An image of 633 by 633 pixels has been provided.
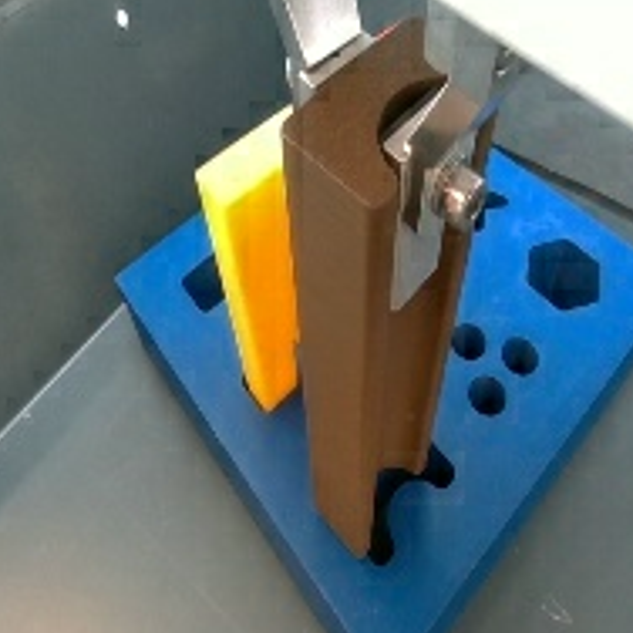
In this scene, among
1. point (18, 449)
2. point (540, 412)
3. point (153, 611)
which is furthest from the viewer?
point (18, 449)

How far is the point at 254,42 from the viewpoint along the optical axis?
41.9cm

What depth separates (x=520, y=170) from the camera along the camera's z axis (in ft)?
1.099

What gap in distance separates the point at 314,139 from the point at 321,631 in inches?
7.95

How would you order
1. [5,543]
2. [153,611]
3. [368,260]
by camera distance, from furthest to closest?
[5,543] → [153,611] → [368,260]

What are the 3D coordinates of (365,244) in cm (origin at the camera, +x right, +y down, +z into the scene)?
(1.0, -1.1, 11.1)

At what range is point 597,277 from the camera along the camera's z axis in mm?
290

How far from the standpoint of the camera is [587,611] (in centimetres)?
24.5

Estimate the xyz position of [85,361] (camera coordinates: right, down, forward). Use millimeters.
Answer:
(-151, 23, 353)

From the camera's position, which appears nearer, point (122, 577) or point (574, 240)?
point (122, 577)

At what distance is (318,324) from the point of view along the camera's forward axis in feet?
0.463

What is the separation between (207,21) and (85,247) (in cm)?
14.8

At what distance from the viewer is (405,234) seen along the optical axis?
0.118 metres

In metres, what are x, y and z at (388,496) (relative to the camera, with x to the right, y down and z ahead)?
(0.036, 0.066, 0.254)

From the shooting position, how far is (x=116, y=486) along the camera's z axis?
0.305 metres

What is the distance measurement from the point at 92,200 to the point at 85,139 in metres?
0.029

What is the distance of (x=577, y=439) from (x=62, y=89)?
33.1 cm

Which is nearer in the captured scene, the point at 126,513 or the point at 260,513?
the point at 260,513

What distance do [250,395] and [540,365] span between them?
0.147m

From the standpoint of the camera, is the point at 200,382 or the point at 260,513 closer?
the point at 260,513

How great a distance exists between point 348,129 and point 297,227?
2.2cm

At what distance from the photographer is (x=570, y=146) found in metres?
0.390

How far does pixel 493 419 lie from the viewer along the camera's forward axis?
0.811ft
